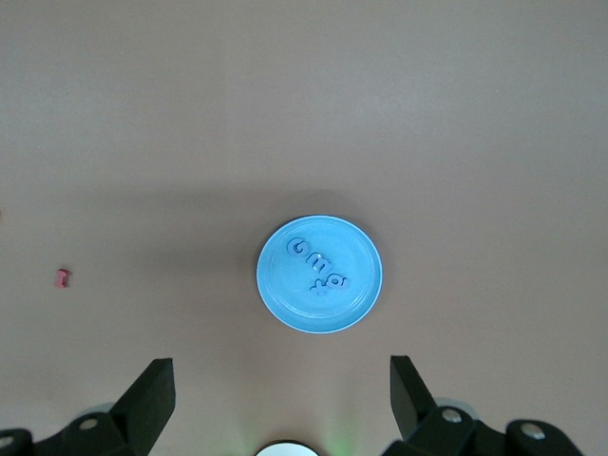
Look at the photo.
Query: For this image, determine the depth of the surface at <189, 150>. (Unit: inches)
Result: 22.1 inches
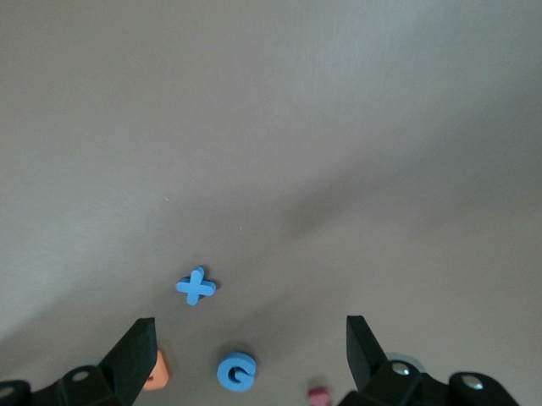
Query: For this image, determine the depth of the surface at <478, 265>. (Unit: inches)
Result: 9.9 inches
